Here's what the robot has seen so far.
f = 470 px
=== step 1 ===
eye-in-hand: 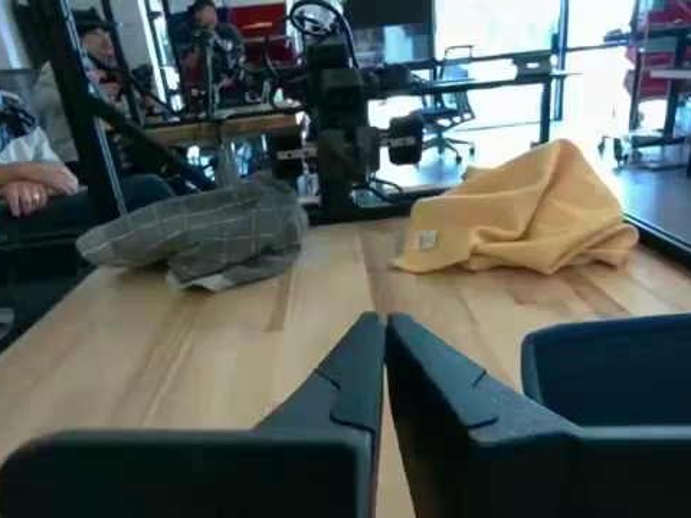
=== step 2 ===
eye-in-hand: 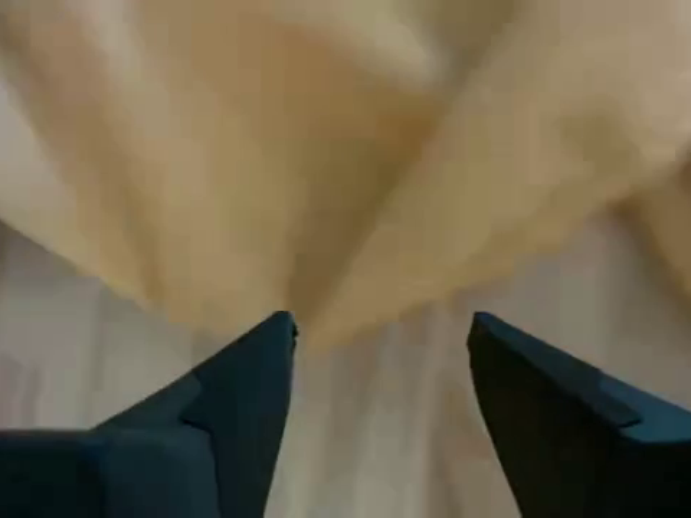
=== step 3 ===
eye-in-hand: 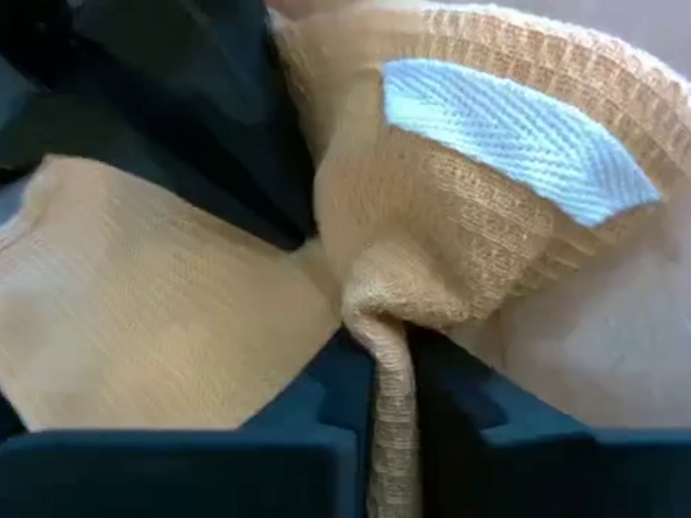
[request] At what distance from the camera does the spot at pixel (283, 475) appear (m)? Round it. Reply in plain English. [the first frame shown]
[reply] About 0.03 metres.
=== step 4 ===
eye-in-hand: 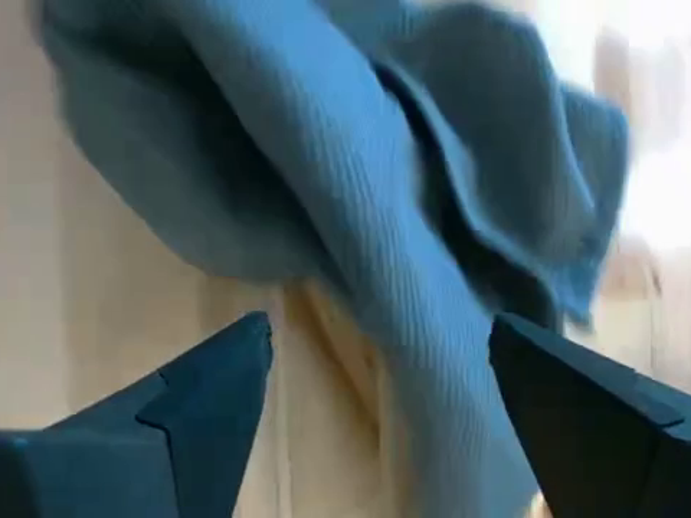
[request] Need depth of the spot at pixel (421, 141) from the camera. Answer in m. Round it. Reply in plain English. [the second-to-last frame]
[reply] Somewhere near 0.09 metres.
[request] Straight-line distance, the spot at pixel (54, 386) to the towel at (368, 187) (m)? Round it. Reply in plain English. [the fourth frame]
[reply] roughly 0.15 metres
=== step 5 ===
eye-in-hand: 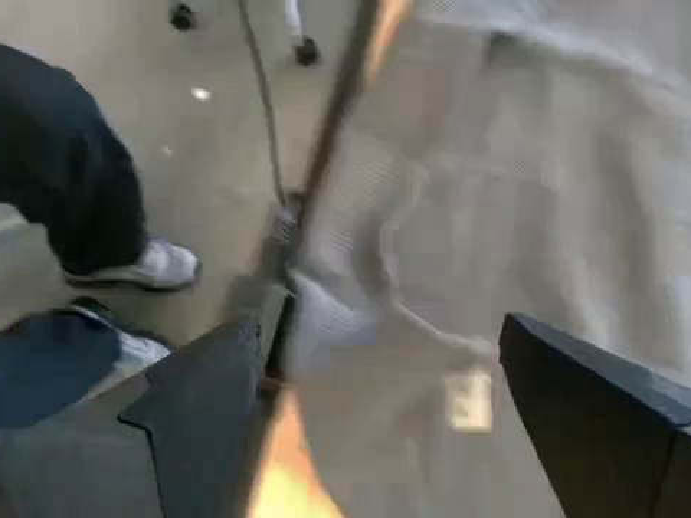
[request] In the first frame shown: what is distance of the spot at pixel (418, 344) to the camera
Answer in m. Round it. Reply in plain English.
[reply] Maybe 0.08 metres.
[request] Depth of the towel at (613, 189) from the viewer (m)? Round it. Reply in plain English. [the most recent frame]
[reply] Maybe 0.26 metres.
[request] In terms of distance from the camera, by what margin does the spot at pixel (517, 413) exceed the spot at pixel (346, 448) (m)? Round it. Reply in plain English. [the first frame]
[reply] Close to 0.03 metres.
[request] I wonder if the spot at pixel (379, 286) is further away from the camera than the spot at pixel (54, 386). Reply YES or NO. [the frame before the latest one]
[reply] NO
